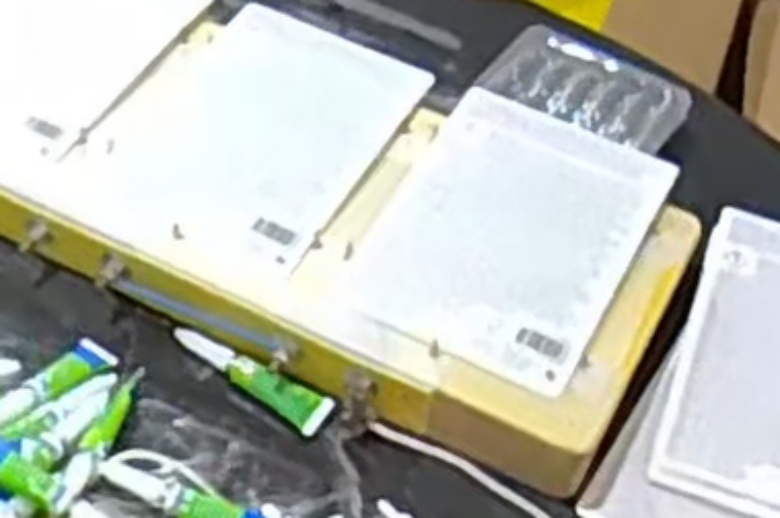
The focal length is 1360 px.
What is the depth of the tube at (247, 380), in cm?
63.3
